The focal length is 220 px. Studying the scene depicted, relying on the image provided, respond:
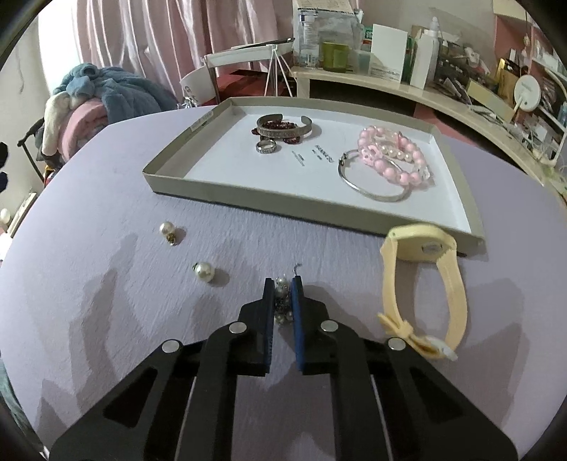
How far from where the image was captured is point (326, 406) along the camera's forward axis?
0.281 feet

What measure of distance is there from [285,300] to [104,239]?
7.26 inches

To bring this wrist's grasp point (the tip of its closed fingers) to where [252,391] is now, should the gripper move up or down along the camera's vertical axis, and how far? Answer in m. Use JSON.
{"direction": "down", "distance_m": 0.049}

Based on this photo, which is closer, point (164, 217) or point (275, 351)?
point (275, 351)

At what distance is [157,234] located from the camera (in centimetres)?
16.1

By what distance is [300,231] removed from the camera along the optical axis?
0.509ft

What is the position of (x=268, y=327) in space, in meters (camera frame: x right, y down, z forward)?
(-0.006, 0.038, 0.080)

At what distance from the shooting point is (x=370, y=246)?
0.144 meters

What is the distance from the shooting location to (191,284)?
0.133 m

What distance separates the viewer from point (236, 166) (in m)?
0.206

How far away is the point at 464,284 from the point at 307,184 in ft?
0.508

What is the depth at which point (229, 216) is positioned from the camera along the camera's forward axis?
0.167m

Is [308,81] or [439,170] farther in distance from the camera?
[308,81]

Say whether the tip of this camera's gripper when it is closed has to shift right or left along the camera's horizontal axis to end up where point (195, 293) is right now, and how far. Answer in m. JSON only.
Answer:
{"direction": "left", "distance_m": 0.058}

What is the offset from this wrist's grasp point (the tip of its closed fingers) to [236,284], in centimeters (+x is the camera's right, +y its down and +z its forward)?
(-3.0, -0.3, 0.4)

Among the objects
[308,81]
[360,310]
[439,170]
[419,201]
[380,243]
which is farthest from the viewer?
[308,81]

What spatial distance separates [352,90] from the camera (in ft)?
1.857

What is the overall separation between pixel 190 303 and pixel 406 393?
0.414 feet

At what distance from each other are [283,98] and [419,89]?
54.8 cm

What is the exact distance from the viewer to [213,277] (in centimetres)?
13.6

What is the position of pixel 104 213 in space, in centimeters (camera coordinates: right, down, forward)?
(-20.2, -2.0, 18.4)

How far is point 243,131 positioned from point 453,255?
257 mm

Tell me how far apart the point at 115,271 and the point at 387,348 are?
7.57 inches

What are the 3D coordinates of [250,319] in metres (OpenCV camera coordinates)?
(-0.014, 0.037, 0.085)

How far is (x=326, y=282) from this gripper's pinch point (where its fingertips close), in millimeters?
26

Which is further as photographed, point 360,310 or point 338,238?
point 338,238

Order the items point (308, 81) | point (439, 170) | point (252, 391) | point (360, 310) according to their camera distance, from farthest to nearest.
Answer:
point (308, 81), point (439, 170), point (360, 310), point (252, 391)
